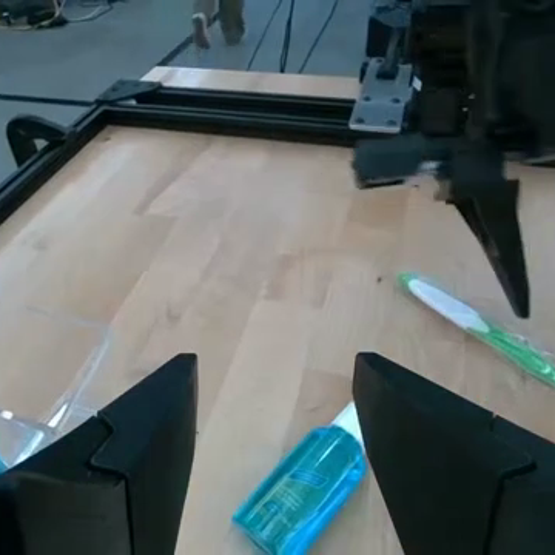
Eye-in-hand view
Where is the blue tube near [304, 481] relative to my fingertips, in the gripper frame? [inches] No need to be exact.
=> 1 in to the right, 5 in down and 4 in forward
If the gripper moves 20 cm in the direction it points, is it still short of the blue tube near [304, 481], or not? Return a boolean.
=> false
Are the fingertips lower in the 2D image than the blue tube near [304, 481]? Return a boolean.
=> false
